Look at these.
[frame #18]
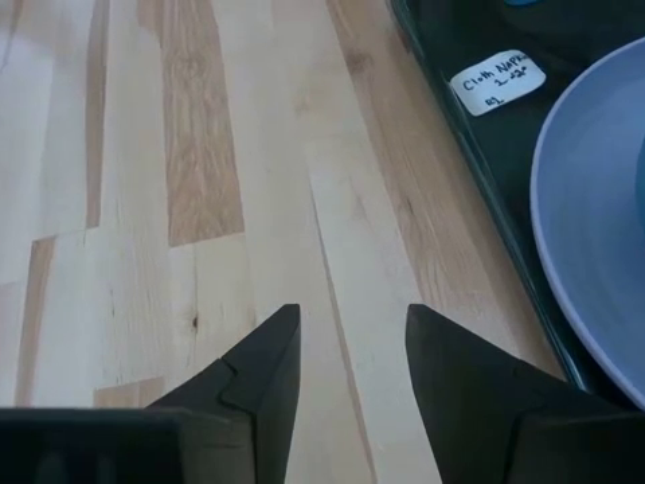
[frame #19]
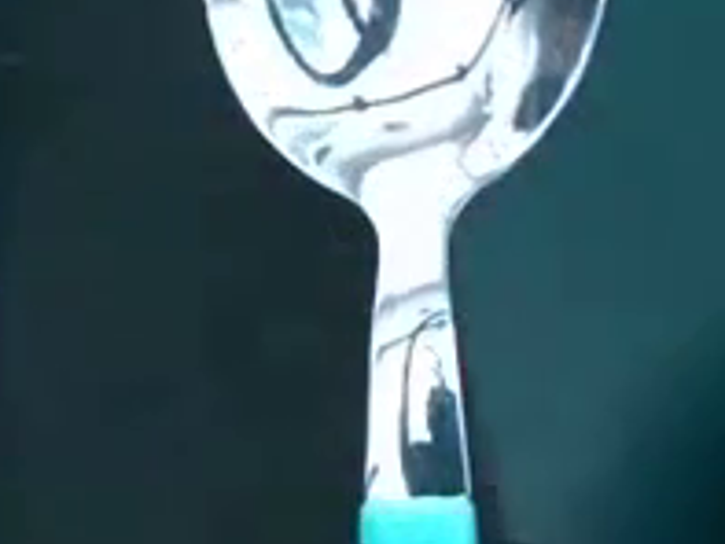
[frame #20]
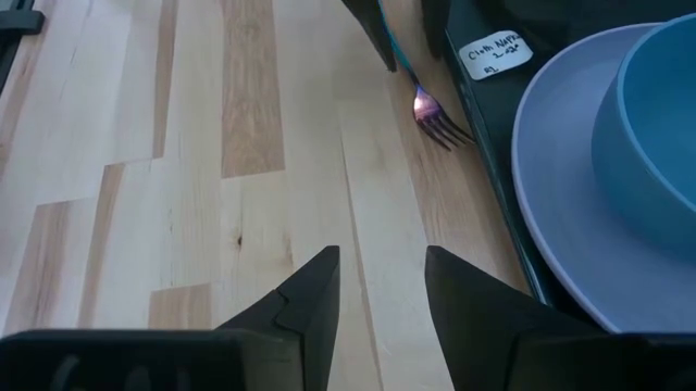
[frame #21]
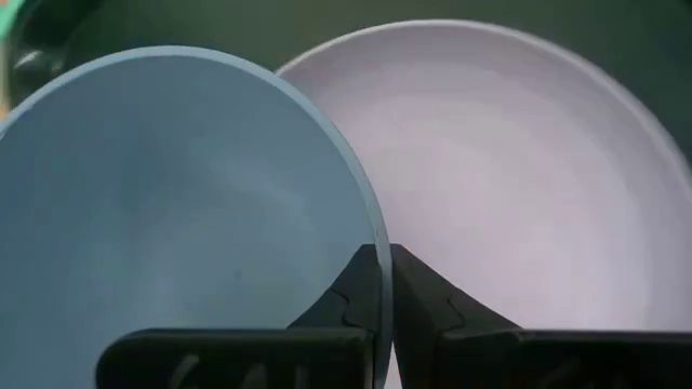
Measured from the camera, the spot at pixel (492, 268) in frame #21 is 19.5 centimetres away.
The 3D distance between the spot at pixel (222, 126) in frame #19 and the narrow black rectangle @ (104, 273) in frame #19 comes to 3.1 centimetres.
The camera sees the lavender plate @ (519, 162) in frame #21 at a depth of 19.4 centimetres.
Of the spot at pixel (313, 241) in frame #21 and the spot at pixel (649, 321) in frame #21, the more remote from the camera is the spot at pixel (649, 321) in frame #21.
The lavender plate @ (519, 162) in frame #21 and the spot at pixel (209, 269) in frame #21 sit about 16.9 centimetres from each other.
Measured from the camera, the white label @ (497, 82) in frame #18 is 27.4 centimetres away.
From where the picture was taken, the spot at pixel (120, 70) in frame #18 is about 34.3 centimetres away.
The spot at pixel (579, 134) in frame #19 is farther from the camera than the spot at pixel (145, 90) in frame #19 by 2.9 centimetres.
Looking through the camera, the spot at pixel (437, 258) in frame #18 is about 23.4 centimetres away.
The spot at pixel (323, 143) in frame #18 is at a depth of 28.3 centimetres.
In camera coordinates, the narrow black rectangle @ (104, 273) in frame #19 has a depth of 17.9 centimetres.
